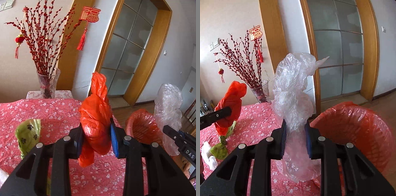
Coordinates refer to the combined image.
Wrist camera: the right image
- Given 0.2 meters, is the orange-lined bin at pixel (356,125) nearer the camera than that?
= no
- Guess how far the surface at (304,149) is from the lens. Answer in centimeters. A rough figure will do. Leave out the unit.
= 9
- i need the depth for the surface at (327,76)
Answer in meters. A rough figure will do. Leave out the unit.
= 1.26
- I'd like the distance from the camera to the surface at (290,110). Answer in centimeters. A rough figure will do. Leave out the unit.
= 9
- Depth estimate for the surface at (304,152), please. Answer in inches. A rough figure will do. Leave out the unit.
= 4
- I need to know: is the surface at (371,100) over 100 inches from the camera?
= no
